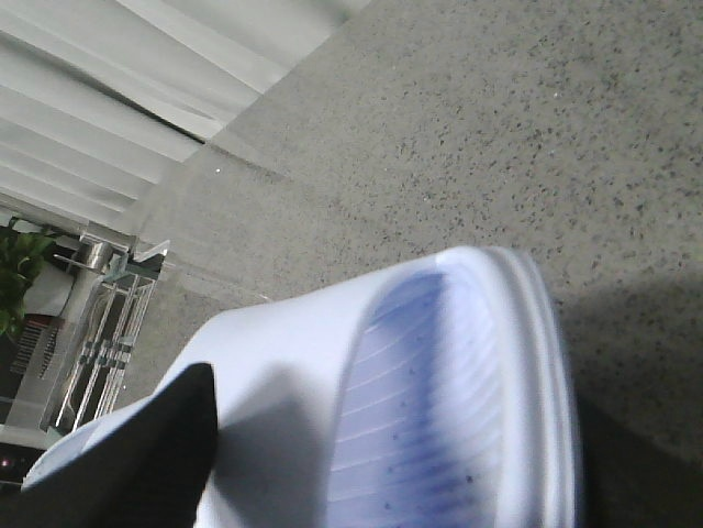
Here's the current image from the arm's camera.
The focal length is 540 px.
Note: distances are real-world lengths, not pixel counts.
If I drew a straight line from pixel (x=68, y=198) to pixel (x=377, y=251), how long would it be?
It's about 124.4 centimetres.
From this vantage point, how far off is pixel (x=435, y=394)?
It's roughly 13.6 centimetres from the lens.
How far back from the lens is pixel (x=377, y=251)?
Pixel (x=377, y=251) sits about 37.4 centimetres away.
Which is farther out, pixel (x=551, y=512) or pixel (x=484, y=79)?
Pixel (x=484, y=79), I'd say.
Need depth of pixel (x=209, y=239) from the camera.
Roughly 71.2 centimetres from the viewpoint.
I need to know: is pixel (x=68, y=198) nearer the camera than pixel (x=654, y=186) is? True or false?
false
Let me check the distance from pixel (x=209, y=239) to pixel (x=484, y=79).
About 46.6 centimetres apart.
How far apart are pixel (x=654, y=186) and pixel (x=551, y=512) in real space, point to point?
I'd say 17.5 centimetres.
